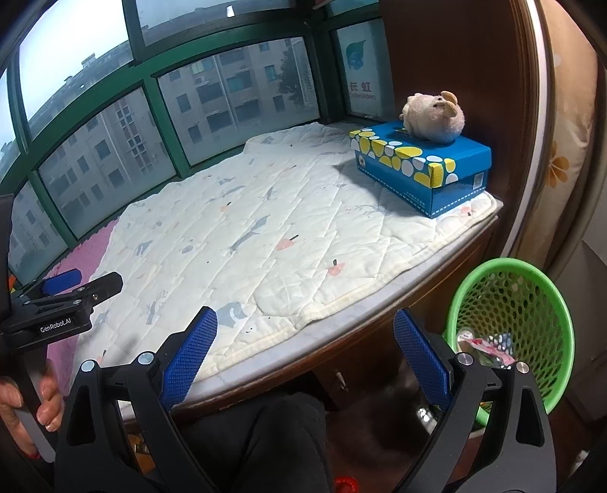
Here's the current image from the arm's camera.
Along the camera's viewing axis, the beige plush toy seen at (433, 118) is 26.2cm out.
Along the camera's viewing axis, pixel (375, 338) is 30.5cm out.
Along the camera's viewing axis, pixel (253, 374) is 21.1cm out.
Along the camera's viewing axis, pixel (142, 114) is 55.8cm out.
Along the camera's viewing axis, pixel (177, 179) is 73.1cm out.
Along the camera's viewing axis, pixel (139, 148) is 61.9cm out.
